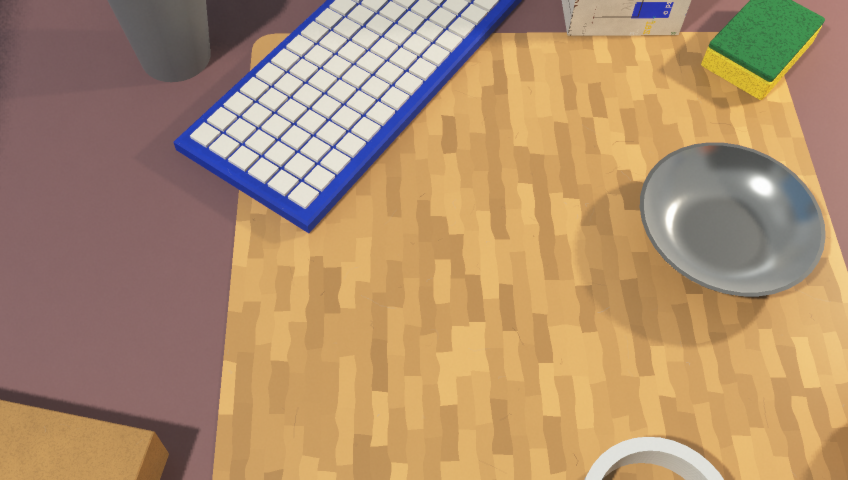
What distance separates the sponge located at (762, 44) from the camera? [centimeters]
approximately 73.1 cm

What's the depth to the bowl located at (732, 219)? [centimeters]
approximately 66.9 cm

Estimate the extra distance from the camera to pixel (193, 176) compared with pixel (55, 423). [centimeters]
approximately 14.9 cm

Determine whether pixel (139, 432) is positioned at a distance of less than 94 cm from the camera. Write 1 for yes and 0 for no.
1

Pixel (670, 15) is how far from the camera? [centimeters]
approximately 75.2 cm

